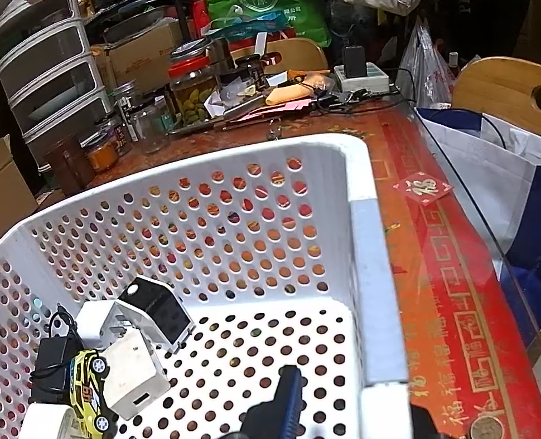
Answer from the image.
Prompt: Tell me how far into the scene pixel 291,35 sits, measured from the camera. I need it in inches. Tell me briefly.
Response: The depth of pixel 291,35 is 41.0 in.

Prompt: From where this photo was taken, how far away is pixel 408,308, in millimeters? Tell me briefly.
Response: Looking through the camera, pixel 408,308 is about 224 mm away.

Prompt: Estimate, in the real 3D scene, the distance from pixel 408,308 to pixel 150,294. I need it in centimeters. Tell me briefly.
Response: The distance of pixel 408,308 from pixel 150,294 is about 18.2 cm.

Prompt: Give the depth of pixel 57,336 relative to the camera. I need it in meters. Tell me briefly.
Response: Looking through the camera, pixel 57,336 is about 0.246 m away.

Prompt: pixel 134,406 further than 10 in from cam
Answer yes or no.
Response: no

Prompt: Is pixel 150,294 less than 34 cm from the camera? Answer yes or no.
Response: yes

